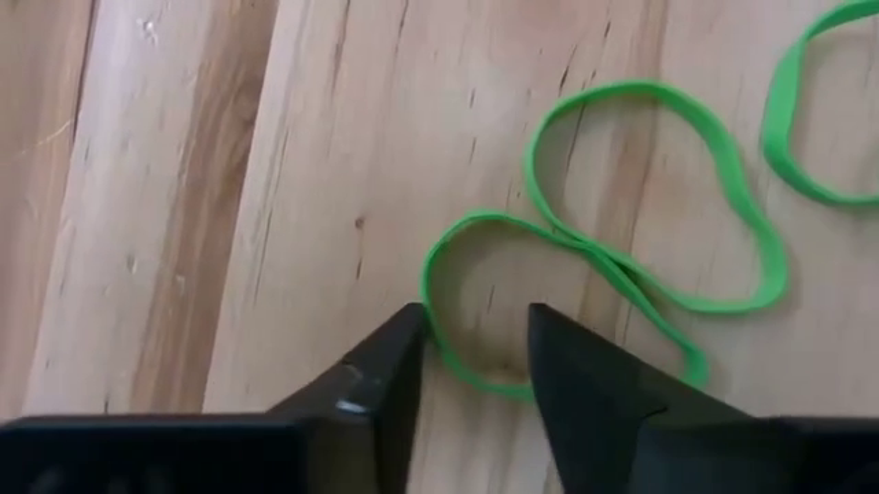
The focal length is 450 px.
Are my finger tips less than 2 centimeters off from the figure eight seen at (620, 235)? Answer yes or no.

no

